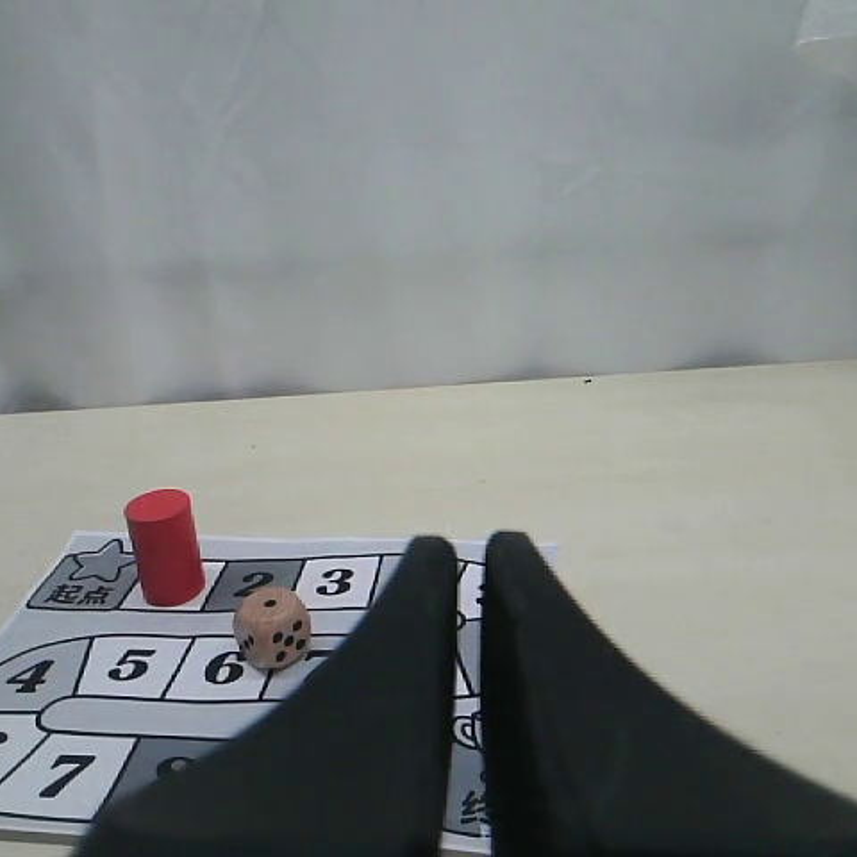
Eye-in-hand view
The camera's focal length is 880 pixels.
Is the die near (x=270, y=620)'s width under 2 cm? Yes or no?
No
